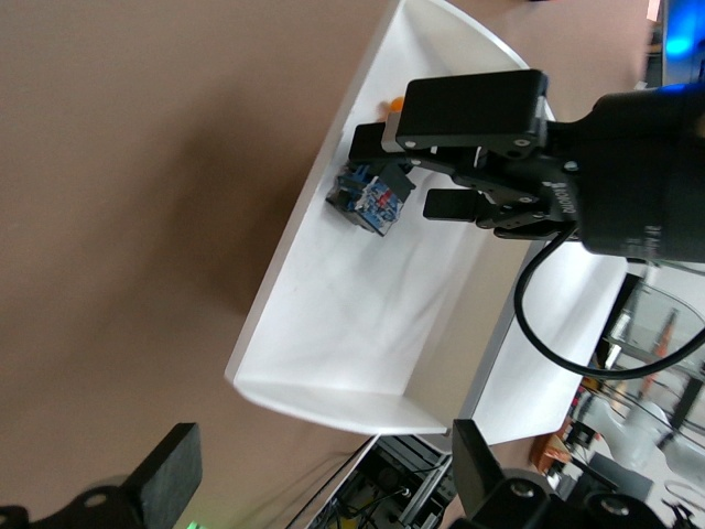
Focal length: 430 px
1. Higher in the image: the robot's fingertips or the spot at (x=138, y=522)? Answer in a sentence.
In the image, the robot's fingertips appear higher than the spot at (x=138, y=522).
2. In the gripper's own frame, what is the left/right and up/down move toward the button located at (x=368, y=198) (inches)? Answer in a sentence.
Aligning the claw with the button located at (x=368, y=198) in gripper coordinates takes 0.7 in right and 3.9 in up.
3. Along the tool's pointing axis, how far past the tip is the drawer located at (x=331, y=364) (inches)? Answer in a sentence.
Moving straight along its axis, the tool tip reaches the level of the drawer located at (x=331, y=364) after 6.9 in.
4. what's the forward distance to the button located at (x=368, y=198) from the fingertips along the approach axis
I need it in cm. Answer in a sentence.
The gripper's remaining advance to be level with the button located at (x=368, y=198) is 12.7 cm.
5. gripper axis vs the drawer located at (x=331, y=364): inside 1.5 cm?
No.
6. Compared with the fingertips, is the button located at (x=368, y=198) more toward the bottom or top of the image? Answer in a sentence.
The button located at (x=368, y=198) is closer to the top edge than the fingertips.
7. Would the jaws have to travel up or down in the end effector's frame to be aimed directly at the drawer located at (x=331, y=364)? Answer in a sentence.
To aim directly at the drawer located at (x=331, y=364), the end effector must shift, in its own frame, down.
